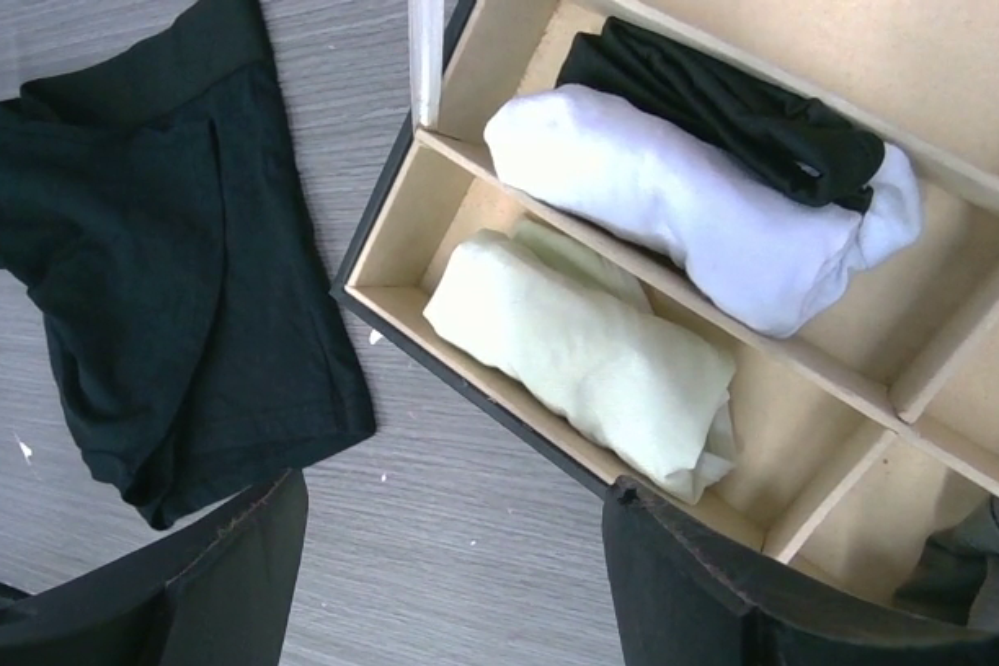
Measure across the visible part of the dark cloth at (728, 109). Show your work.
Actual size ≈ 2.0 cm
Opposite edges: (711, 144), (746, 74)
Apparent size = √((746 − 711)² + (144 − 74)²) = 78 px
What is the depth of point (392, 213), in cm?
23.8
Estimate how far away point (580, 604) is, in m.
0.279
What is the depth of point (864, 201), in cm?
17.3
